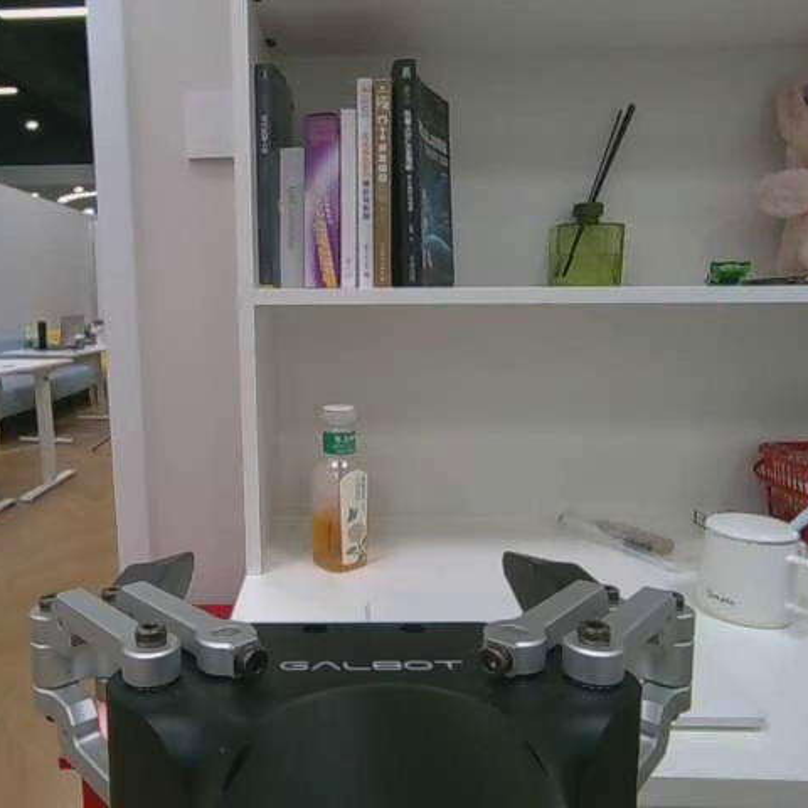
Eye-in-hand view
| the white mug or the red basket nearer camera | white mug |
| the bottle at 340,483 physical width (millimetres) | 68 |
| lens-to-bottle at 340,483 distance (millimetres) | 795 |
